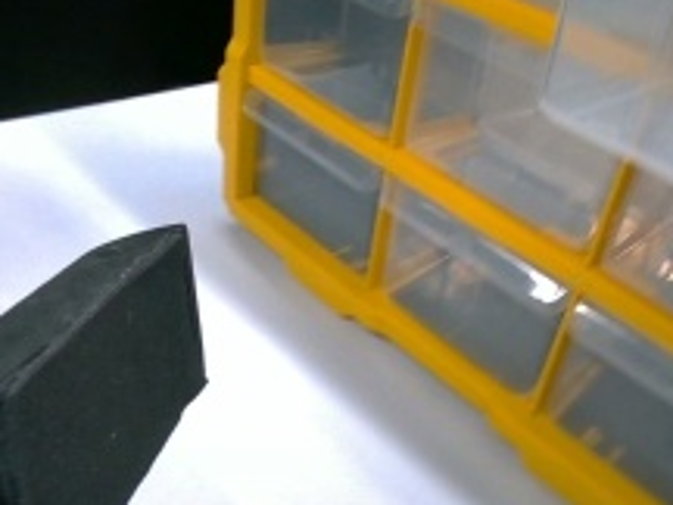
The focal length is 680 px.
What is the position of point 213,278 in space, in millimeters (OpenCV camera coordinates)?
(-73, 16, 442)

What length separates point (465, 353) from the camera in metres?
0.368

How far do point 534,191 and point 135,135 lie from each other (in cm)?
38.2

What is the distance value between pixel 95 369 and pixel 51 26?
1.615 meters

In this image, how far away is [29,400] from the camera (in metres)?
0.067

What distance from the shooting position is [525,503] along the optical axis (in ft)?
1.065

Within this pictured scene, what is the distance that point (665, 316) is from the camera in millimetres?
259

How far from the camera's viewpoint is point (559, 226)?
0.952ft

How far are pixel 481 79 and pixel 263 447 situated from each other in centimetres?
20.3

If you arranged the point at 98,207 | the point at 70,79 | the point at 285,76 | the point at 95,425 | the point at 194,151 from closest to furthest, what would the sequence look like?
the point at 95,425
the point at 285,76
the point at 98,207
the point at 194,151
the point at 70,79

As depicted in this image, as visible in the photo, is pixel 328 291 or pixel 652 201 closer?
pixel 652 201

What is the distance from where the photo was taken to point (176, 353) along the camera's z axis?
93 millimetres

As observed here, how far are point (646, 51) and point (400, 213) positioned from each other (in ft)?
0.685

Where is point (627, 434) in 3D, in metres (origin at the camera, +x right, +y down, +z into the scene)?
(0.134, 0.085, 0.300)

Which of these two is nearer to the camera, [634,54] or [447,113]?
[634,54]

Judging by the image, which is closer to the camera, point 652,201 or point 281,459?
point 652,201

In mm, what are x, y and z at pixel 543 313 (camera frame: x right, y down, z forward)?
(99, 29, 313)

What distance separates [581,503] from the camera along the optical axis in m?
0.317

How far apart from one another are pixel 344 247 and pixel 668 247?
21.1 cm

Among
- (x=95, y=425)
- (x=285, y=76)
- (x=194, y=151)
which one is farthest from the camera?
(x=194, y=151)

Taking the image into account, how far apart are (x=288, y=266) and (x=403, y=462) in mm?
156

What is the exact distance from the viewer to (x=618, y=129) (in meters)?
0.157

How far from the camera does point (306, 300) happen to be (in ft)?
1.417
